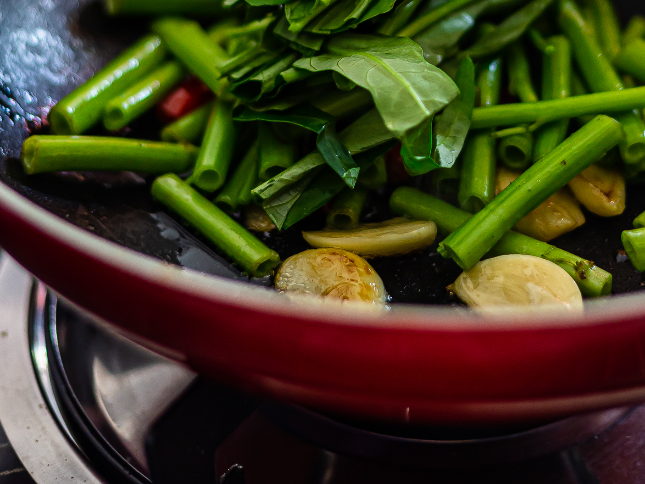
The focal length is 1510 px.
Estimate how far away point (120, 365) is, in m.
0.408
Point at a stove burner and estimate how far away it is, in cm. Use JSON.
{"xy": [423, 475], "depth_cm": 38.5}
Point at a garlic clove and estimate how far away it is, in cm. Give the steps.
Position in the image: (518, 285)
Edges: (456, 281), (579, 291)
Span in pixels = √((579 − 456)² + (291 − 281)²) = 123 px
Physical span ≈ 3.3 cm
Distance = focal length × physical span / span in pixels = 1510 × 3.3 / 123 = 40.5 cm
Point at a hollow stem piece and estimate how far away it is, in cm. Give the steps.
Position in the image: (506, 244)
Edges: (391, 195), (609, 284)
Span in pixels = √((609 − 391)² + (284 − 195)²) = 235 px
Physical span ≈ 6.5 cm
Distance = focal length × physical span / span in pixels = 1510 × 6.5 / 235 = 41.8 cm
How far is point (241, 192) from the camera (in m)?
0.432
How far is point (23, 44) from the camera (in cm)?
44.6
